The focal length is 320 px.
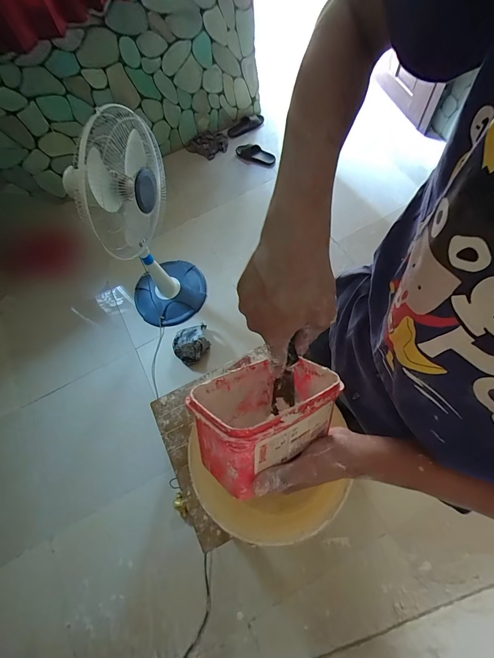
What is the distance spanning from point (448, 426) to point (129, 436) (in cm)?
140.4

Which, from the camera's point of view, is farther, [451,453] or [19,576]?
[19,576]

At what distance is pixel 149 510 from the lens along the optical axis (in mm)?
1319

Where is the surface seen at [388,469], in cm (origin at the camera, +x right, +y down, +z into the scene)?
(14.5, 14.4, 32.4)

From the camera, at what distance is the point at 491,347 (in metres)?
0.239

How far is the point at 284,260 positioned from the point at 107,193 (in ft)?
2.657

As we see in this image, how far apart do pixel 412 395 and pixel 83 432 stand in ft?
4.881

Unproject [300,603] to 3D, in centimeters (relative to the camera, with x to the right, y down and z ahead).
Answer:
(19.8, 101.3, 116.9)

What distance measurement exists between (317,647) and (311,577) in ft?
0.654

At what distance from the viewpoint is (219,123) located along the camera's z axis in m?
2.149

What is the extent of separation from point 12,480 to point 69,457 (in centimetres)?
27.0

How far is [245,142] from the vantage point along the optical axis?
2176mm

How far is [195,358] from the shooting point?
1.504 meters

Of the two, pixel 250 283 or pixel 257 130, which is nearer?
pixel 250 283

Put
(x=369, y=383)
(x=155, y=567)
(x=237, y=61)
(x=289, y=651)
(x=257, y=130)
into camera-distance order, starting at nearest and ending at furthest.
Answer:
(x=369, y=383) < (x=289, y=651) < (x=155, y=567) < (x=237, y=61) < (x=257, y=130)

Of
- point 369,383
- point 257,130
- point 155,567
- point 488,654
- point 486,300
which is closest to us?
point 486,300

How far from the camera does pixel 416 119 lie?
2.116 metres

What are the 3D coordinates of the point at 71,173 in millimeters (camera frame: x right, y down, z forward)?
(-514, -455, 928)

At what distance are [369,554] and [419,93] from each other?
257.6cm

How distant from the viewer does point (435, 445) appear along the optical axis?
1.024 feet

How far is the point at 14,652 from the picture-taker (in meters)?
1.189

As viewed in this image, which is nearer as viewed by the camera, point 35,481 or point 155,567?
point 155,567

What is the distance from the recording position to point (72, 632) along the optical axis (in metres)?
1.201
